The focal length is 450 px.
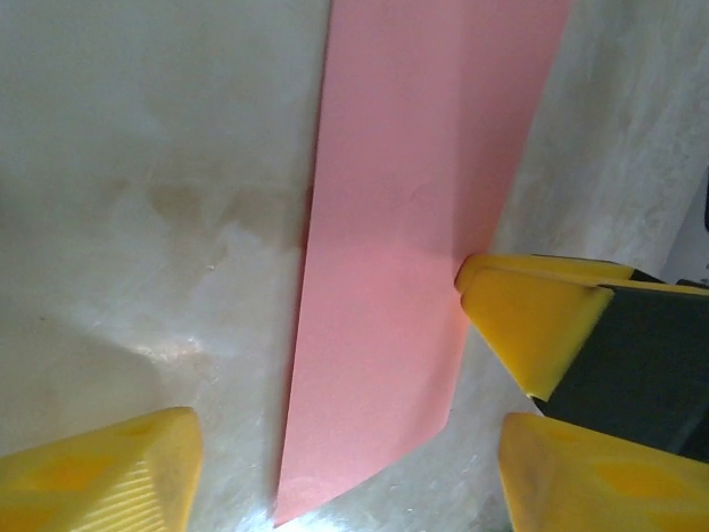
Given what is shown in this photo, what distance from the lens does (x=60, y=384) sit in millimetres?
79

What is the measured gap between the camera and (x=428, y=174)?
0.452 ft

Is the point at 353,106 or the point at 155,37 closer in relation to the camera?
the point at 155,37

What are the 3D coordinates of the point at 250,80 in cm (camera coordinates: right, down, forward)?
(-2.0, -3.6, 8.6)

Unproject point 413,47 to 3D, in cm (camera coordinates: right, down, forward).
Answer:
(1.5, -5.6, 11.4)

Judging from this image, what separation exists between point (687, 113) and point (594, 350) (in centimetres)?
35.9

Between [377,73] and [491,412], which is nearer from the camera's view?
[377,73]

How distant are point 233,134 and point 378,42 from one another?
4.4 centimetres

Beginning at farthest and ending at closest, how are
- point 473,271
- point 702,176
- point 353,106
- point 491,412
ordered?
point 702,176 > point 491,412 > point 473,271 > point 353,106

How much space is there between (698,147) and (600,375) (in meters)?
0.466

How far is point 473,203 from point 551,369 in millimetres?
70

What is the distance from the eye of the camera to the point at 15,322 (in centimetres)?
7.0

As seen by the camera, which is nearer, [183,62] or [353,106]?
[183,62]

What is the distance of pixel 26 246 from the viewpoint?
0.068 metres

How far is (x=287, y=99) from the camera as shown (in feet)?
0.305

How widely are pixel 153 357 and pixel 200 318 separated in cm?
1.2

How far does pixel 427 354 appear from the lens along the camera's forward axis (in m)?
0.179

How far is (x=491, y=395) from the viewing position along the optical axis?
0.834ft

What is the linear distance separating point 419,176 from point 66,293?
0.096 m

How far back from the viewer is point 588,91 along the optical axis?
0.204 m

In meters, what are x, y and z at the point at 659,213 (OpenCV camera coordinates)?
(0.289, -0.050, 0.425)

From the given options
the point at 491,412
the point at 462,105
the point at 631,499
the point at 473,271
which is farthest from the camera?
the point at 491,412

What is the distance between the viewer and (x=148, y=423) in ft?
0.266
